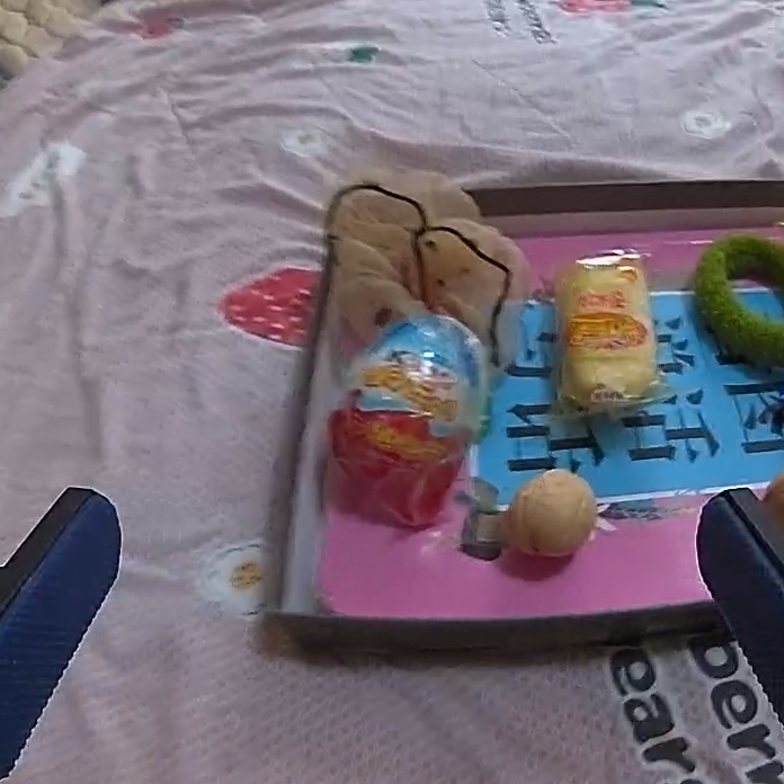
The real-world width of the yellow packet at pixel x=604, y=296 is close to 42mm.
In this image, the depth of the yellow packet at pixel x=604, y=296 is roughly 299mm.
